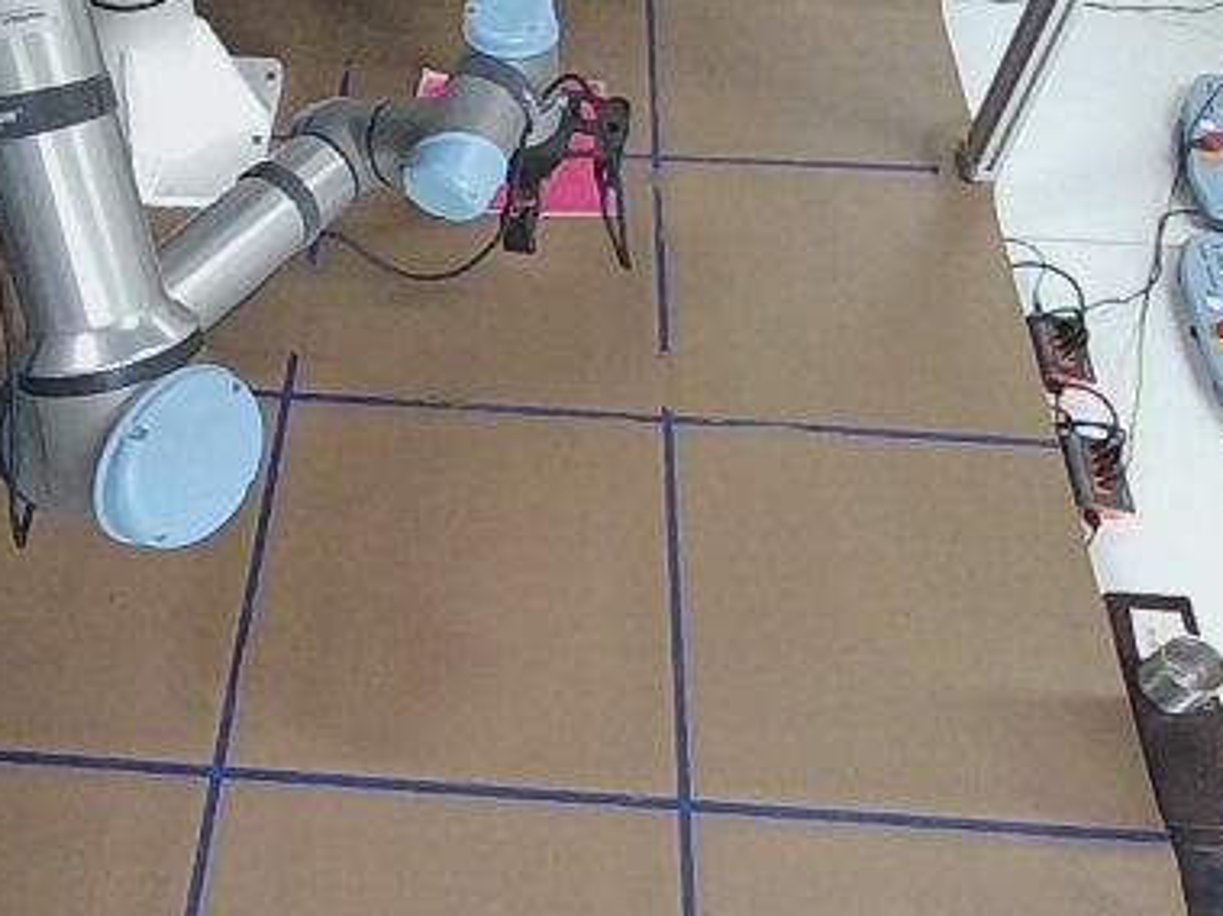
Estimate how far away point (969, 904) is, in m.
0.959
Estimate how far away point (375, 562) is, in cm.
114.1
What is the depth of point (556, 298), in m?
1.338
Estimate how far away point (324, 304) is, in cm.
133.3
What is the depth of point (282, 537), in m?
1.158
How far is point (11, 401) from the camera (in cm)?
77.3
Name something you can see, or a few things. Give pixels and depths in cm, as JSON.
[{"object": "black rectangular tray", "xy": [1192, 759], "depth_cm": 106.8}, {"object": "small steel cup", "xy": [1182, 672], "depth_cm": 109.6}]
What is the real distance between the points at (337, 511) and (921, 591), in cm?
56.2
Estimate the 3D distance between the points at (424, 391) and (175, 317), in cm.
55.3
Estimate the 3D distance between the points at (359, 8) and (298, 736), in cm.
104.4
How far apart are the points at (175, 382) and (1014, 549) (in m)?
0.849
